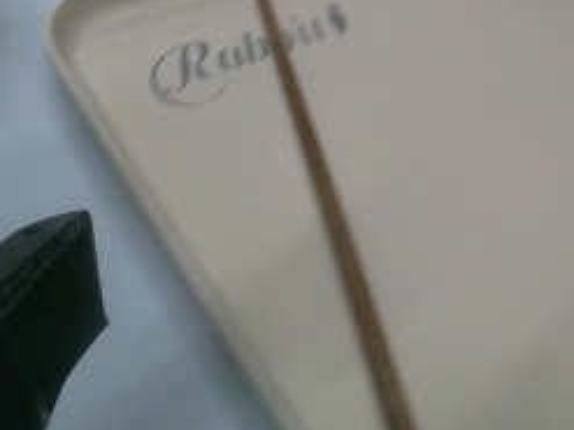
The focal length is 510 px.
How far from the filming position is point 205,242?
16.1 cm

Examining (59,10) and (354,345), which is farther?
(59,10)

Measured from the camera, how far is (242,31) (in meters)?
0.22

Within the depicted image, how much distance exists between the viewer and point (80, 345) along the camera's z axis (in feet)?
0.28

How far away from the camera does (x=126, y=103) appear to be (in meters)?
0.18

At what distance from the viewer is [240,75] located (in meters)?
0.20

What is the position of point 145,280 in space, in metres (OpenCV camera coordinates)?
(-0.043, 0.020, 0.154)

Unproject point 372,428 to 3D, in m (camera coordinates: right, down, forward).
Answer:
(0.024, 0.060, 0.143)

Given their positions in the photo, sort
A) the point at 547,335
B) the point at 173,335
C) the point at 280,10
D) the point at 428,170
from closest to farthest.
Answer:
the point at 173,335 < the point at 547,335 < the point at 428,170 < the point at 280,10

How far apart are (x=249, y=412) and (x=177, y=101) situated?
4.44 inches

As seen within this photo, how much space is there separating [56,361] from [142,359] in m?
0.07

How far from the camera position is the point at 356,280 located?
165 millimetres

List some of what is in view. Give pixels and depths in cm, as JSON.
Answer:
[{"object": "chopstick", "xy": [333, 231], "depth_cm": 17.2}]

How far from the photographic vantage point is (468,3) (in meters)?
0.26

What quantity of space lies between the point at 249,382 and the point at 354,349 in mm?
33

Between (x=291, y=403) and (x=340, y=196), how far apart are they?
0.07m

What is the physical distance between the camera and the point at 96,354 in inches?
5.52

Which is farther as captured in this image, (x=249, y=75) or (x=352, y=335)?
(x=249, y=75)
